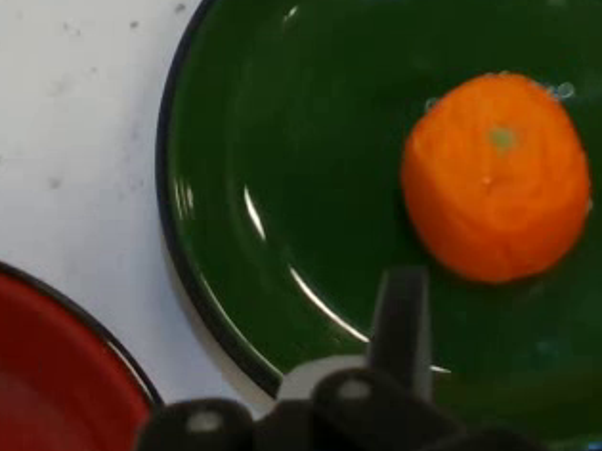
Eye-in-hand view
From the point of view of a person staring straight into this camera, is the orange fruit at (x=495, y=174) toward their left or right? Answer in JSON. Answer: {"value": "left"}
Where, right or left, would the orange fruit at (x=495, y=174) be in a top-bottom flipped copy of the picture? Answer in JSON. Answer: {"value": "right"}
